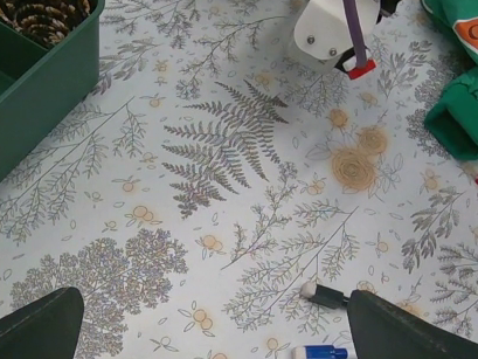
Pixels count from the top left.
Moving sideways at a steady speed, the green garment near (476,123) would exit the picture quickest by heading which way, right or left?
right
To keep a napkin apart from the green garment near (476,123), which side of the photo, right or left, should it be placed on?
left
